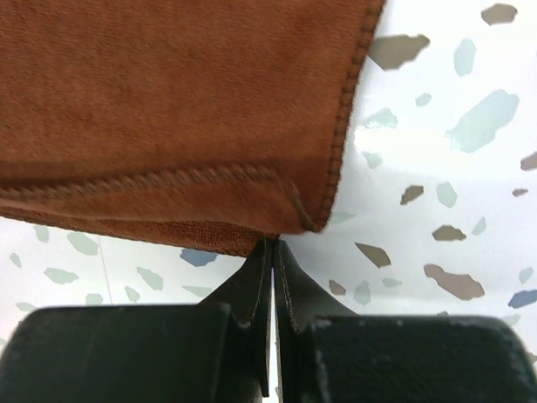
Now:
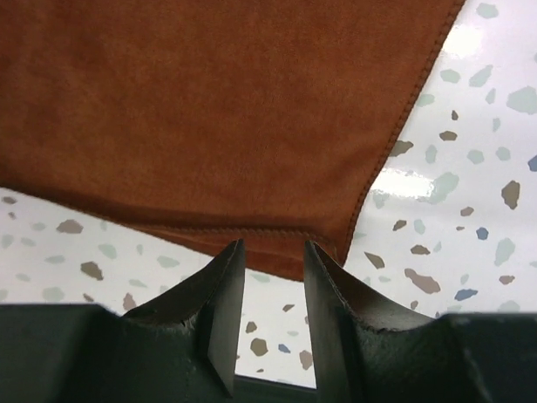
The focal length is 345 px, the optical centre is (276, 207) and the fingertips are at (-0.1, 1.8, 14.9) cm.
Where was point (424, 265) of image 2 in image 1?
[457, 257]
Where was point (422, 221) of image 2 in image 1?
[451, 184]
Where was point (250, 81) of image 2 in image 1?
out of view
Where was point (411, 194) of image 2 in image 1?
[430, 139]
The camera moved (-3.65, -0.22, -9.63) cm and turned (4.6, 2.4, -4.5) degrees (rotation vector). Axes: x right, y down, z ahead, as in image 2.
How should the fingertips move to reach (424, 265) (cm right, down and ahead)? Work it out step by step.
Match in image 1: (457, 257)
Lens distortion: small
With the camera's turn undone = (457, 257) rotated by (-4.6, -2.4, 4.5) degrees = (436, 298)
Disparity in y = 298 - 265 = 33 px
Pixels from centre = 298 - 207 = 91 px
Depth = (focal length * move down - pixels from centre * move ahead) / disparity = (345 * (-0.22) - 91 * (-9.63)) / 33 = (-75.9 - (-876.33)) / 33 = 800.43 / 33 = 24.3 cm
Right of the camera = (x - centre x) * depth / focal length = (424 - 276) * 24.3 / 345 = 10.4 cm
Down from the camera = (y - centre y) * depth / focal length = (265 - 207) * 24.3 / 345 = 4.1 cm
From the fingertips = (right, down, depth) - fingertips = (10.4, 4.1, 24.3) - (-0.1, 1.8, 14.9) = (10.5, 2.3, 9.4) cm
Between the fingers? no
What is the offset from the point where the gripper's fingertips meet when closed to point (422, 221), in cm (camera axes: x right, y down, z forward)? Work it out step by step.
Match in image 1: (451, 184)
Lens distortion: small
With the camera's turn undone = (451, 184) rotated by (-4.6, -2.4, 4.5) degrees = (433, 225)
Disparity in x = 433 - 422 = 11 px
Pixels from centre = 433 - 276 = 157 px
Depth = (focal length * move right - pixels from centre * move ahead) / disparity = (345 * (-3.65) - 157 * (-9.63)) / 11 = (-1259.25 - (-1511.91)) / 11 = 252.66 / 11 = 23.0 cm
Right of the camera = (x - centre x) * depth / focal length = (422 - 276) * 23.0 / 345 = 9.7 cm
Down from the camera = (y - centre y) * depth / focal length = (221 - 207) * 23.0 / 345 = 0.9 cm
From the fingertips = (right, down, depth) - fingertips = (9.7, 0.9, 23.0) - (-0.1, 1.8, 14.9) = (9.8, -0.9, 8.1) cm
Between the fingers? no
